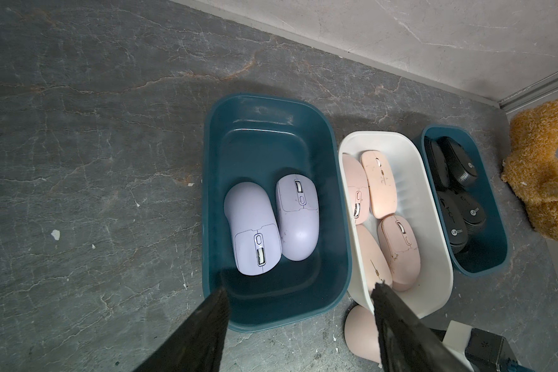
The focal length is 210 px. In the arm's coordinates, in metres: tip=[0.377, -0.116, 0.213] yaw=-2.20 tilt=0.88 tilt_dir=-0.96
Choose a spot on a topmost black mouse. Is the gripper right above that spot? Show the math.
Topmost black mouse: at (461, 167)
Going straight down, the gripper lands at: (247, 276)
Error right in the image ≈ 0.363 m
Error up in the image ≈ 0.166 m
Image right, in the arm's axes = (cos(yaw), sin(yaw)) = (cos(-2.20), sin(-2.20)) = (-0.589, -0.808)
Image up, in the arm's axes = (-sin(yaw), cos(yaw)) = (0.808, -0.589)
Move = error right × image right + error up × image up = 0.363 × (-0.589, -0.808) + 0.166 × (0.808, -0.589) = (-0.080, -0.391) m
Target = tip + move = (0.377, -0.116) + (-0.080, -0.391) = (0.297, -0.507) m
Length of the move = √((-0.080)² + (-0.391)²) = 0.399 m
Lined up (within 0.02 m)? 0.399 ≥ 0.02, so no
